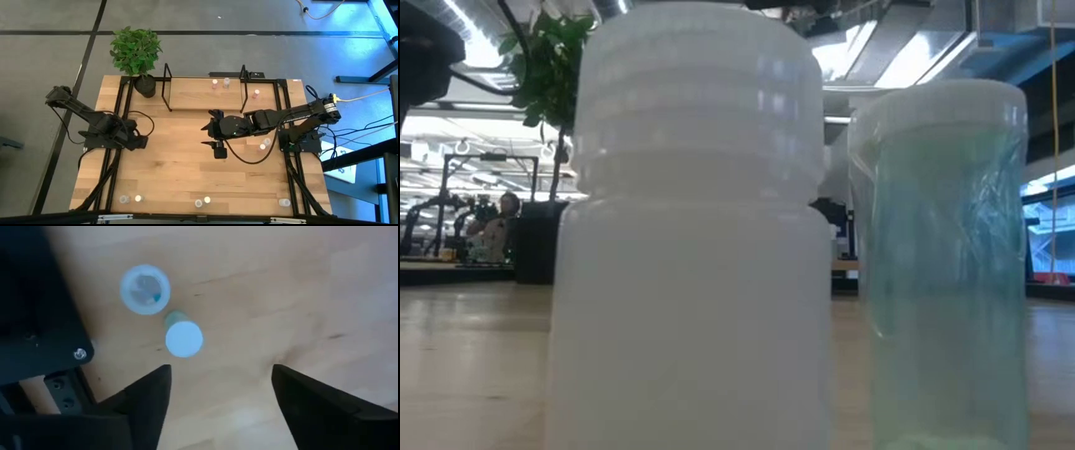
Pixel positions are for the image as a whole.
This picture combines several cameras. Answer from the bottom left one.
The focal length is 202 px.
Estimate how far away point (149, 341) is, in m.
0.200
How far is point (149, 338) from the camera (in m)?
0.199
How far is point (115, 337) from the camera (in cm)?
19.2
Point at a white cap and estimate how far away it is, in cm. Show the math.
Position in the image: (183, 339)
Endpoints: (165, 339), (203, 339)
Size in the image = 203 - 165 = 38 px
Actual size ≈ 2.6 cm
Depth = focal length * actual size / size in the image = 202 * 2.6 / 38 = 13.8 cm
